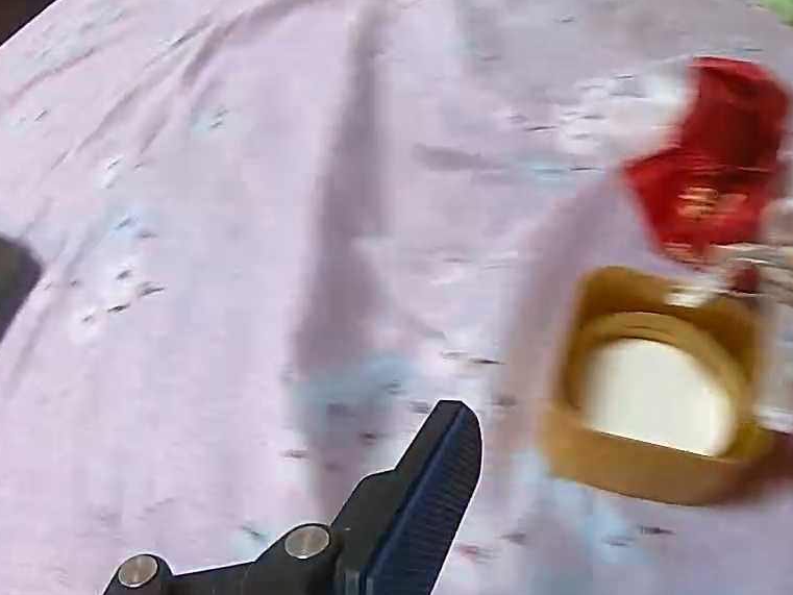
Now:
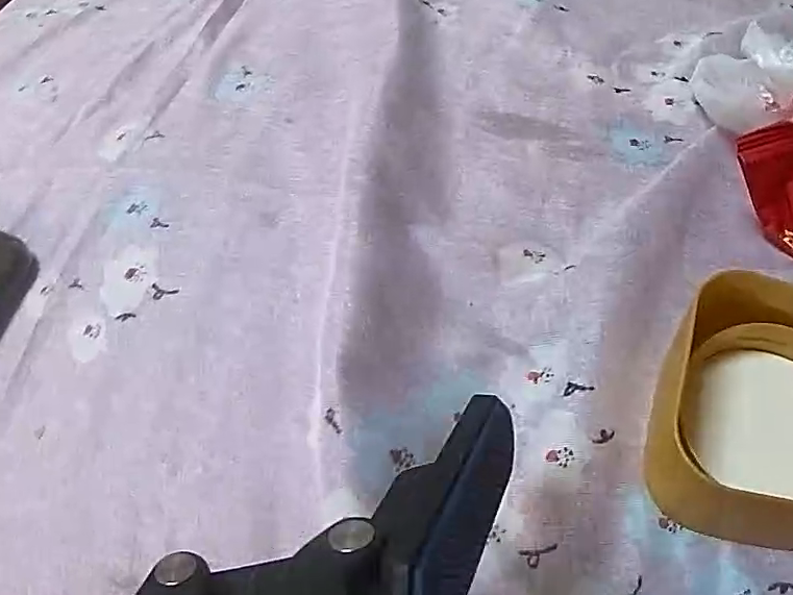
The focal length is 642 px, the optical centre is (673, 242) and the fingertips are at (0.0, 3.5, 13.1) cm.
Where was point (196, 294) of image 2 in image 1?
[177, 290]
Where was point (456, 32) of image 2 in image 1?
[399, 79]
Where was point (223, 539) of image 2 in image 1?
[195, 483]
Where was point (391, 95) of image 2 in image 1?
[341, 131]
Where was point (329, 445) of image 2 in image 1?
[284, 406]
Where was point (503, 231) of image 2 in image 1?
[432, 243]
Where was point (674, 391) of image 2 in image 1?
[561, 361]
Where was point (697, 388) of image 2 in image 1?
[585, 362]
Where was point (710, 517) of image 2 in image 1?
[593, 470]
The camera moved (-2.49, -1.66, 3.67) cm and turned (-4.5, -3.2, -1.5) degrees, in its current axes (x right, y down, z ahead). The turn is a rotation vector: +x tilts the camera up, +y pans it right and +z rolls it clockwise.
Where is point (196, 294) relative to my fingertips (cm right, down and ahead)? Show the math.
Same point in image 1: (177, 290)
Lens distortion: large, but it has little effect on this depth
Without the rotation = (177, 290) rotated by (4.5, 3.2, 1.5) degrees = (232, 227)
Disparity in y = 227 - 294 = -67 px
Pixels from centre = 227 - 242 = -15 px
Depth = (focal length * move down - pixels from centre * move ahead) / disparity = (642 * (-1.66) - (-15) * 3.67) / (-67) = (-1065.72 - (-55.05)) / (-67) = -1010.67 / (-67) = 15.1 cm
Right of the camera ~ -14.1 cm
Down from the camera ~ 1.6 cm
Offset = (right, down, depth) - fingertips = (-14.1, 1.6, 15.1) - (0.0, 3.5, 13.1) = (-14.1, -1.9, 2.0) cm
Is that point where the fingertips would close? no
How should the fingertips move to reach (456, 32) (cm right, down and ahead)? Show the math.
Same point in image 1: (399, 79)
Lens distortion: too large to triangulate
Estimated depth ~ 26.1 cm
Right of the camera ~ -9.6 cm
Down from the camera ~ -9.2 cm
Offset = (right, down, depth) - fingertips = (-9.6, -9.2, 26.1) - (0.0, 3.5, 13.1) = (-9.6, -12.7, 13.0) cm
Is that point where the fingertips would close? no
